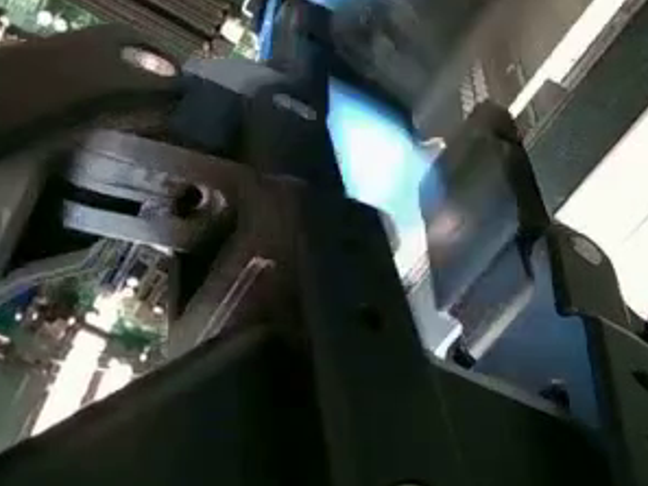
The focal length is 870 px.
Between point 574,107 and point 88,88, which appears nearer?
point 88,88

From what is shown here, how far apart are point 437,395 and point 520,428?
1.5 cm

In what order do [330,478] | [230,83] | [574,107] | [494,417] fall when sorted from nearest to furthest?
[330,478] < [494,417] < [230,83] < [574,107]

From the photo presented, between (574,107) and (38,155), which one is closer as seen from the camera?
(38,155)

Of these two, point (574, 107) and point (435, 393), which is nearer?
point (435, 393)

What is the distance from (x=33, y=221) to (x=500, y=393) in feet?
0.180

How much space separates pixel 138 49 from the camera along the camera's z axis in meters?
0.108

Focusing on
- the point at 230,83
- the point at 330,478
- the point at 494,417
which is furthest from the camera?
the point at 230,83

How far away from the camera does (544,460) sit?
0.086 meters

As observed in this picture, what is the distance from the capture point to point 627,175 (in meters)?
0.430

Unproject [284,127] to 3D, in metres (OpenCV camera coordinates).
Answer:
(-0.005, -0.015, 0.112)

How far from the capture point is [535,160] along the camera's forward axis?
0.749 ft

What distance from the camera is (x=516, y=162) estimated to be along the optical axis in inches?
5.39

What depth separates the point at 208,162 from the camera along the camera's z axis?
0.335 feet

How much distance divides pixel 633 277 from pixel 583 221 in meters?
0.048

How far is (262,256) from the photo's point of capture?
0.094 metres

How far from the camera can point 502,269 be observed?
0.125 meters

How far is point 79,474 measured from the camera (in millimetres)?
64

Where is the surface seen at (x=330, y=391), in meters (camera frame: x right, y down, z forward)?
(0.001, 0.012, 0.073)

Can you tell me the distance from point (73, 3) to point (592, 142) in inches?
9.83

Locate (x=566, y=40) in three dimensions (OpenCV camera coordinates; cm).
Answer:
(6.2, -5.2, 21.7)

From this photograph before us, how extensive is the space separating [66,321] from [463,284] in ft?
1.252
